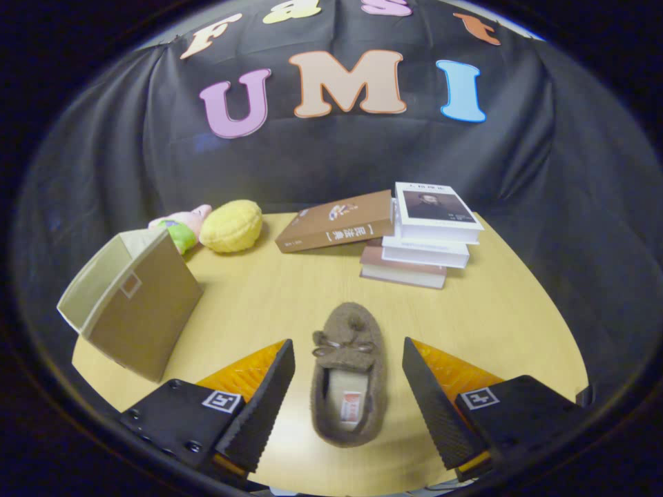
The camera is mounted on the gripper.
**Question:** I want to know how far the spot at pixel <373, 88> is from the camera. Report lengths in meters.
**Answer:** It's 0.547 m away.

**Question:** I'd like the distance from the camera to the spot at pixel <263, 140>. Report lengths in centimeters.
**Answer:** It's roughly 71.0 cm from the lens.

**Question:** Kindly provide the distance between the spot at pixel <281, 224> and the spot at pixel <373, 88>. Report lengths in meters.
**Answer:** It comes to 0.596 m.

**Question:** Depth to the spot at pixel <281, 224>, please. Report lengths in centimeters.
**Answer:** I'd estimate 65.3 cm.

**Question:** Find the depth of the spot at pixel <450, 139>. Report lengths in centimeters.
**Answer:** Roughly 60.5 cm from the viewpoint.

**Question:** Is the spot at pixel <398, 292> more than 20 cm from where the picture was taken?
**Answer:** yes

